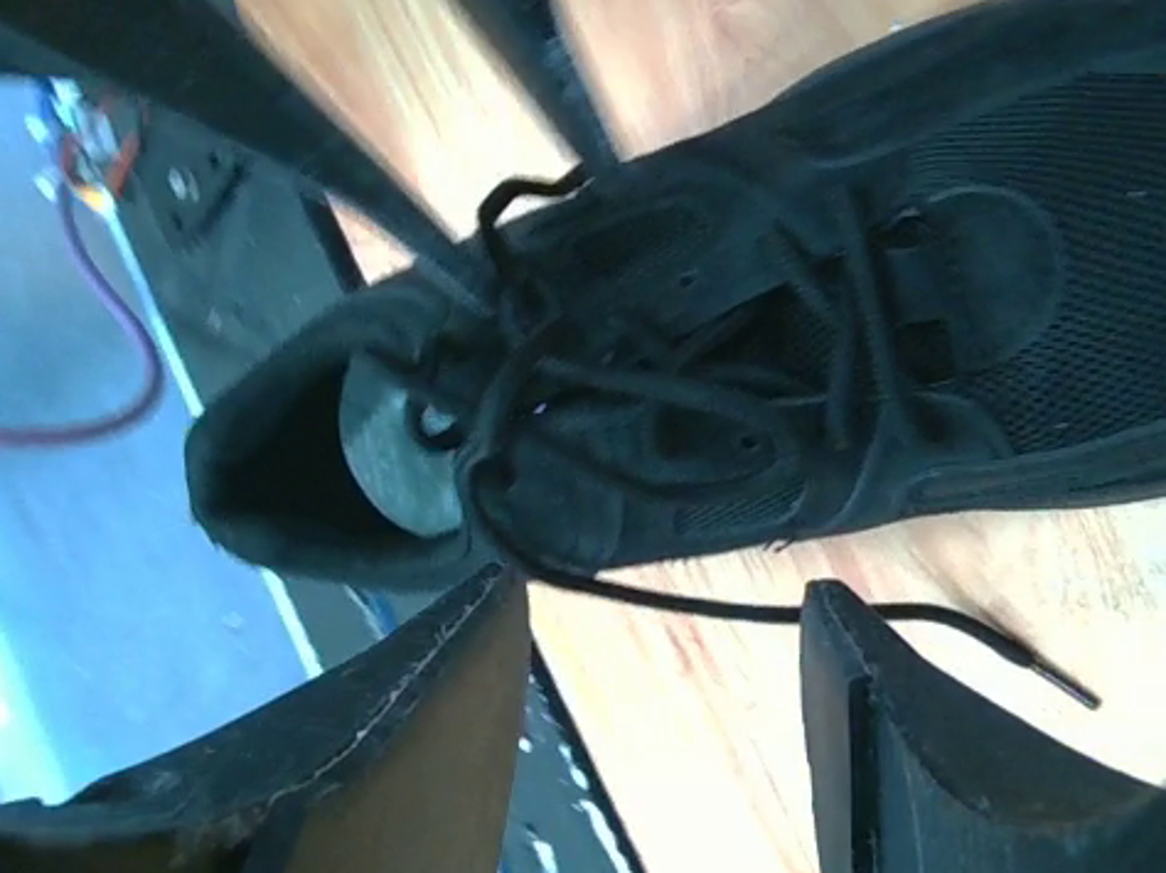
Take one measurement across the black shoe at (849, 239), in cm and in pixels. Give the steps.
Actual span ~ 8.8 cm
Endpoints: (800, 84), (936, 513)
Apparent span = sqrt((936 - 800)**2 + (513 - 84)**2) = 450 px
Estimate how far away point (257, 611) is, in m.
0.465
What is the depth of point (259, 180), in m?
0.408
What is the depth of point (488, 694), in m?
0.121
